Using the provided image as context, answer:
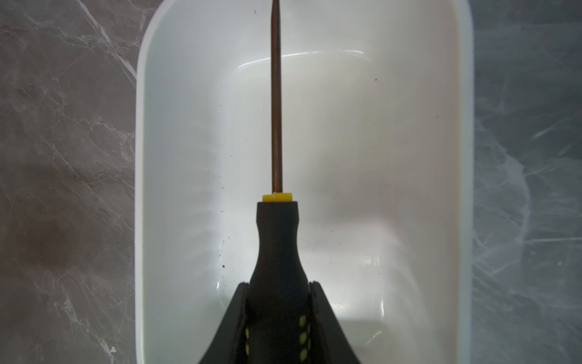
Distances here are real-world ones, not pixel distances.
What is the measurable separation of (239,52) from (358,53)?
3.51 inches

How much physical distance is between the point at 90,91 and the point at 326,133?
249mm

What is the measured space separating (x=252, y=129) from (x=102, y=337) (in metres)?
0.255

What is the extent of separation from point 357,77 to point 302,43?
0.155ft

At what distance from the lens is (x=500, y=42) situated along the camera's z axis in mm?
132

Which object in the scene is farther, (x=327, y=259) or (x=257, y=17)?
(x=327, y=259)

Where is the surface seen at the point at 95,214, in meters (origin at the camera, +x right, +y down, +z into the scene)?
(-0.197, 0.036, 0.212)

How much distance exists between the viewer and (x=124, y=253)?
0.668 ft

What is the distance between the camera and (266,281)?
0.251 feet

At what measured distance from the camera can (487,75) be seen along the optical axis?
13.4 cm

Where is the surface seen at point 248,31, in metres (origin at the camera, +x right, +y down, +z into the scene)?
(-0.025, -0.094, 0.141)

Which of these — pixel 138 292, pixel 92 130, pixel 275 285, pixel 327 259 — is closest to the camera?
pixel 275 285

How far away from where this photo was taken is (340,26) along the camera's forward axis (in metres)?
0.132

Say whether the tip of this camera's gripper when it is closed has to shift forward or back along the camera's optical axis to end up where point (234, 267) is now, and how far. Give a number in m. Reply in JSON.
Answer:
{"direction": "forward", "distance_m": 0.076}

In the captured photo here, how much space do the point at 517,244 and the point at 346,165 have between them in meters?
0.116

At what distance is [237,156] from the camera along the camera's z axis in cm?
16.9

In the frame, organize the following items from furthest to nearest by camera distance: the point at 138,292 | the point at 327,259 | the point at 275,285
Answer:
the point at 327,259 → the point at 138,292 → the point at 275,285

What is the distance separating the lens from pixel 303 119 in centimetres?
15.9

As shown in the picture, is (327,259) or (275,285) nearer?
(275,285)

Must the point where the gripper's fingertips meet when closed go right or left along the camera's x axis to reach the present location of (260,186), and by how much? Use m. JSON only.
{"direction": "left", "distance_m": 0.019}

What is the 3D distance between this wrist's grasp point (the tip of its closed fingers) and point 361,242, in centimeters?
8.0

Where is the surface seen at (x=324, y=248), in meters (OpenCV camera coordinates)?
(0.030, 0.051, 0.157)

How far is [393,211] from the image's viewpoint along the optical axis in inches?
5.68

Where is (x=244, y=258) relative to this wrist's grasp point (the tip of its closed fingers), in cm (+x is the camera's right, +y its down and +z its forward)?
(-3.2, 1.2, 7.4)

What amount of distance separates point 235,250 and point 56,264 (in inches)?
8.73

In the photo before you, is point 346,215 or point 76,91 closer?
point 346,215

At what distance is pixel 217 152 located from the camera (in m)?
0.169
